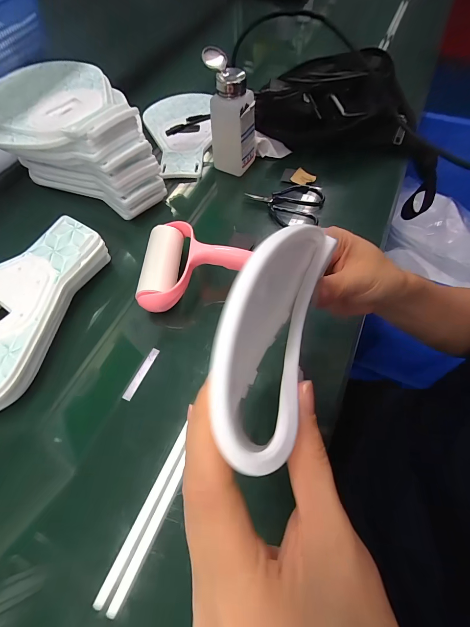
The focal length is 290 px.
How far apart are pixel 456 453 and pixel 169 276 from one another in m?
0.433

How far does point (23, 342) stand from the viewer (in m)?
0.300

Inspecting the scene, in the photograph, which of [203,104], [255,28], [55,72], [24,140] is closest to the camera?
[24,140]

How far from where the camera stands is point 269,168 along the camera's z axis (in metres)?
0.504

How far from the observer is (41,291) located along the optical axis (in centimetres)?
32.9

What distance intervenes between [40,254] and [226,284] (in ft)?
0.762

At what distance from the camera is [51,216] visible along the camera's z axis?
0.500 metres

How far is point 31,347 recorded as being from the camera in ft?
0.999

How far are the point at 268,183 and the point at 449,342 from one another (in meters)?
0.354

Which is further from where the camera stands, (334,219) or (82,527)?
(82,527)

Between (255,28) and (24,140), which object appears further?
(255,28)

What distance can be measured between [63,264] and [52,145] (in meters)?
0.167

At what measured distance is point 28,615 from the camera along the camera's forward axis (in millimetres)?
741

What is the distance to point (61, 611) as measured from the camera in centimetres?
84.2

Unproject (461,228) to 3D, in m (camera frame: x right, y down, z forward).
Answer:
(0.494, -0.186, 0.630)

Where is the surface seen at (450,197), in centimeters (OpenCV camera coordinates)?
(51.8, -27.8, 69.6)

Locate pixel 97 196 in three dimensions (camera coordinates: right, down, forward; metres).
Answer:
(-0.217, -0.185, 0.456)

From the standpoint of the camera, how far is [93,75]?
434mm

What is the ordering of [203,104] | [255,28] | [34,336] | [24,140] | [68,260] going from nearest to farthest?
[34,336] < [68,260] < [24,140] < [203,104] < [255,28]

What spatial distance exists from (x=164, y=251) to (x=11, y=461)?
639mm

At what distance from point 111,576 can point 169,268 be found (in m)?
0.946

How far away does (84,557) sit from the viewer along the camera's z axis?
98.5 cm

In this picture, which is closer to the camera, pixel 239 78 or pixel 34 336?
pixel 34 336
